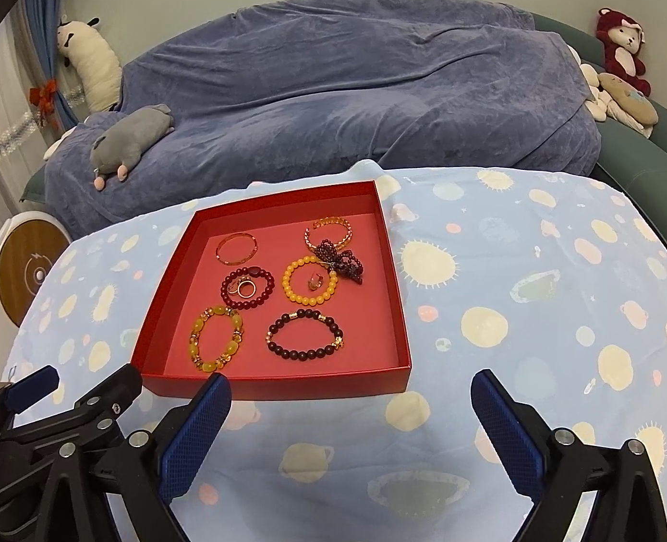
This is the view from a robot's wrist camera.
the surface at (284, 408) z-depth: 224 millimetres.
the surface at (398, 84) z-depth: 990 millimetres.
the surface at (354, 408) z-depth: 216 millimetres.
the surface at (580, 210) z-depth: 341 millimetres.
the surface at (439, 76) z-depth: 945 millimetres.
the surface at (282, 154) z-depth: 827 millimetres.
